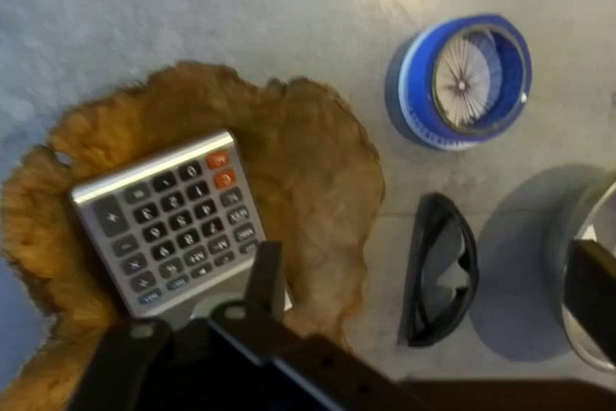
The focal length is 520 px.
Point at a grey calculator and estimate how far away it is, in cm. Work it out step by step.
Position in the image: (167, 212)
Opposite edges: (104, 265), (255, 208)
Size in the image = √((255 − 104)² + (265 − 208)²) = 161 px
Actual size ≈ 10.7 cm
Depth = focal length × actual size / size in the image = 520 × 10.7 / 161 = 34.6 cm
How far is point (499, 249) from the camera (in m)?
0.473
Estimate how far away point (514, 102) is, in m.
0.404
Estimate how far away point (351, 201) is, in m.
0.371
